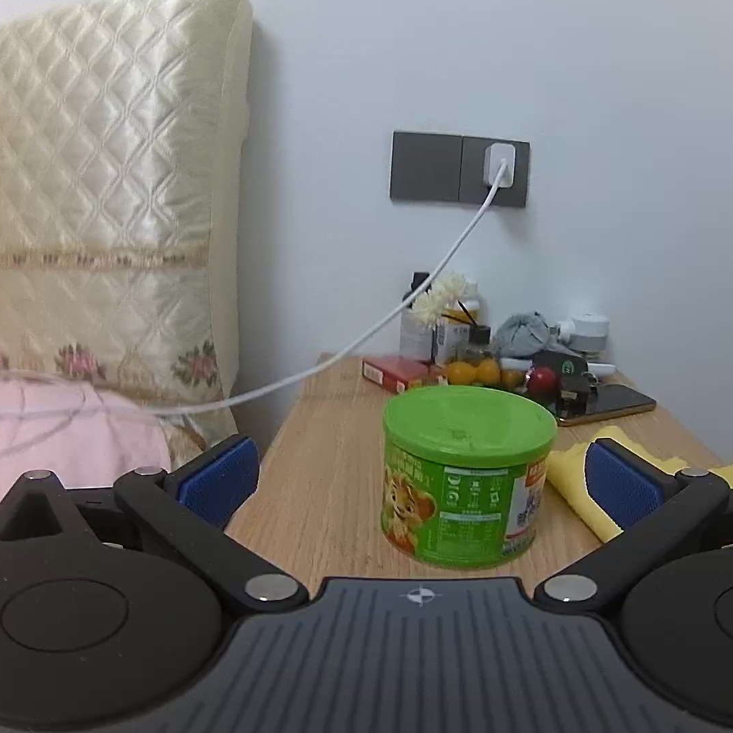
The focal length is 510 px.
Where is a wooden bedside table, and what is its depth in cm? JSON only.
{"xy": [331, 448], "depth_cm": 39.1}
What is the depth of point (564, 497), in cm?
32.2
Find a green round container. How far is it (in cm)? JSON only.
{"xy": [468, 479], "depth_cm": 24.0}
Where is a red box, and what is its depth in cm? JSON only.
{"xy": [396, 370], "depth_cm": 52.5}
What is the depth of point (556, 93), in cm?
57.8
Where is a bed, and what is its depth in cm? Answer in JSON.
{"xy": [19, 428], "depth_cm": 35.7}
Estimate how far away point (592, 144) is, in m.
0.59
